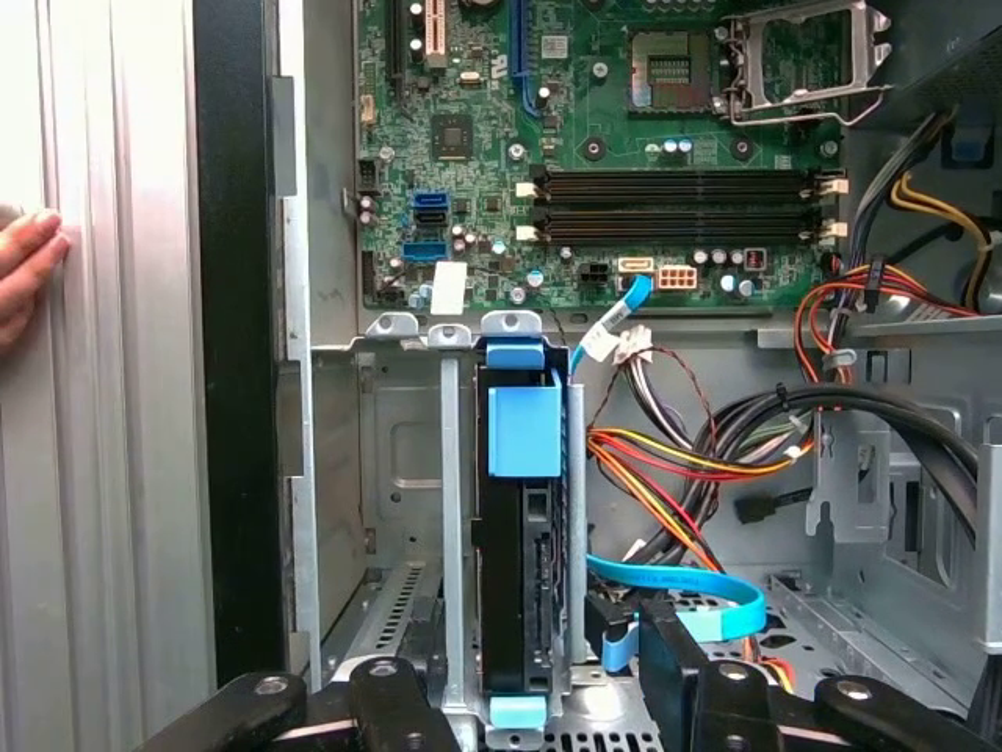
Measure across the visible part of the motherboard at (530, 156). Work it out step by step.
Physical size: about 24.2 cm
Edges: (359, 156), (838, 156)
Size in the image = 838 - 359 = 479 px
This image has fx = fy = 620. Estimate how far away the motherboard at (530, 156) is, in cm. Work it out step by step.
Distance = focal length * physical size / size in the image = 620 * 24.2 / 479 = 31.3 cm
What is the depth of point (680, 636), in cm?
12.3
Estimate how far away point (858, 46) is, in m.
0.28
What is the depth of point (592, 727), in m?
0.20
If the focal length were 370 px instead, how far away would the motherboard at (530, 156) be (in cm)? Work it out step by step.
Distance = focal length * physical size / size in the image = 370 * 24.2 / 479 = 18.7 cm
